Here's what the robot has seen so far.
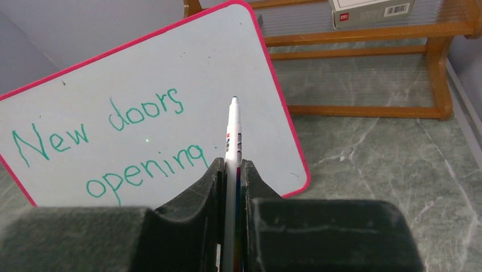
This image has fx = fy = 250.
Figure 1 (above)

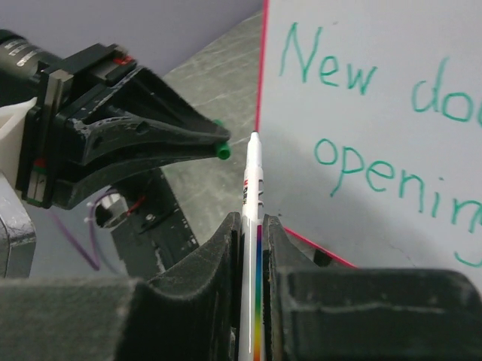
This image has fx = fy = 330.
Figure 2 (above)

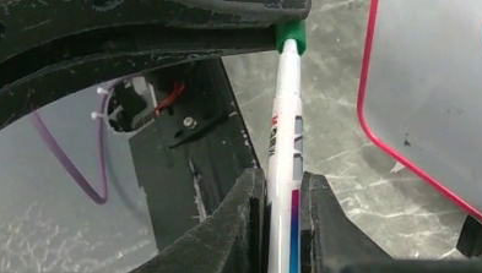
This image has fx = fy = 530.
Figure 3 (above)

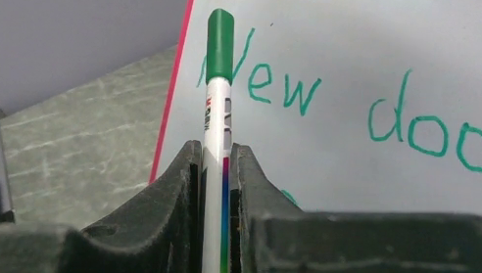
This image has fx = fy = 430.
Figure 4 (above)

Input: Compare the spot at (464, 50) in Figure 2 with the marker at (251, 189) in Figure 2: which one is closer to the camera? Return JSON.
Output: {"answer": "marker at (251, 189) in Figure 2"}
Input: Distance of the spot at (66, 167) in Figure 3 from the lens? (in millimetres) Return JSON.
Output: {"answer_mm": 623}
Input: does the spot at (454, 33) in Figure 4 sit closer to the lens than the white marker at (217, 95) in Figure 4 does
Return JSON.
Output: {"answer": false}
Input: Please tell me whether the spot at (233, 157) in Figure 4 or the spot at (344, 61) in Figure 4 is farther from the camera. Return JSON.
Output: {"answer": "spot at (344, 61) in Figure 4"}
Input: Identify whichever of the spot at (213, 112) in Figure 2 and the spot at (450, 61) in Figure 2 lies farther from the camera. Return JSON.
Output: {"answer": "spot at (213, 112) in Figure 2"}
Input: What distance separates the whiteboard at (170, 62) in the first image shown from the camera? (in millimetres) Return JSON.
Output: {"answer_mm": 335}
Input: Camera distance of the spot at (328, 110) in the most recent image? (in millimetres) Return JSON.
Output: {"answer_mm": 283}
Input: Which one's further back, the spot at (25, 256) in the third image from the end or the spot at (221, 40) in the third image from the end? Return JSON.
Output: {"answer": "spot at (221, 40) in the third image from the end"}
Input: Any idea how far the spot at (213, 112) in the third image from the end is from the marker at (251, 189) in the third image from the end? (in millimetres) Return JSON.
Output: {"answer_mm": 519}
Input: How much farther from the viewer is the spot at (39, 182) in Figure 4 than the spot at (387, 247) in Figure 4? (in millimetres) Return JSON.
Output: {"answer_mm": 544}
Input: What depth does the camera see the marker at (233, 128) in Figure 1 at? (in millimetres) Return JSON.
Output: {"answer_mm": 166}
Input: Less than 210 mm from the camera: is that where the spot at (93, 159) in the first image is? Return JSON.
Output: {"answer": false}
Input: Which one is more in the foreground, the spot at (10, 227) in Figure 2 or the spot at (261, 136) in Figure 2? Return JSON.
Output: {"answer": "spot at (10, 227) in Figure 2"}
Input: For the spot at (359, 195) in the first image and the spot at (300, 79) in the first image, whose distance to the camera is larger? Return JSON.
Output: {"answer": "spot at (300, 79) in the first image"}
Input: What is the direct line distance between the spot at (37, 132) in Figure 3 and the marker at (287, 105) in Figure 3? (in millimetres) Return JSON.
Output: {"answer_mm": 582}
